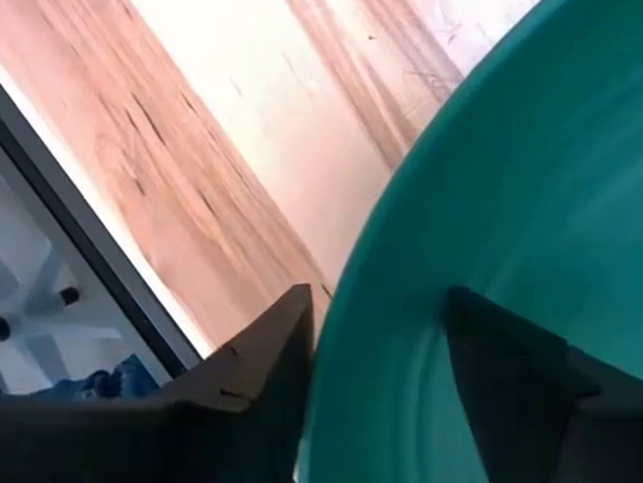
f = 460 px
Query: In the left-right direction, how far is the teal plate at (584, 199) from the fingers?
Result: right: 0.049 metres
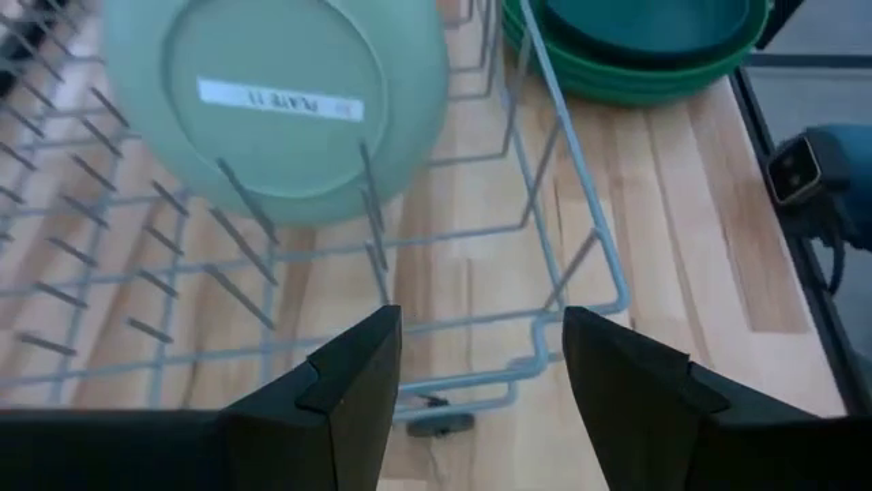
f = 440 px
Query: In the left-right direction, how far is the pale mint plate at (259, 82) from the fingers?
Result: left: 0.100 metres
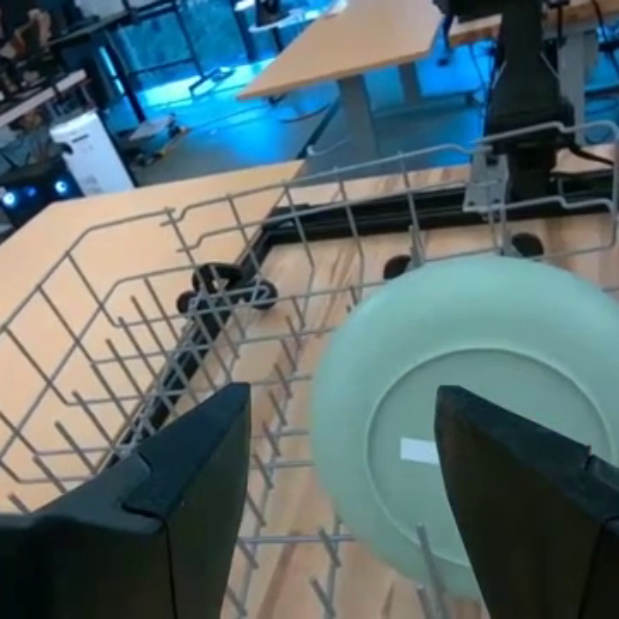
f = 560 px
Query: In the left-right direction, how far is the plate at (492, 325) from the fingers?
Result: right: 0.085 metres
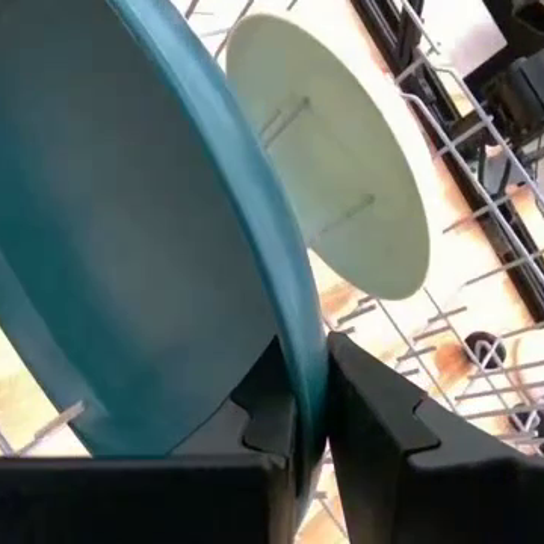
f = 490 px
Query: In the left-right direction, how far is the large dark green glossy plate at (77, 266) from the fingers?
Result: left: 0.074 metres
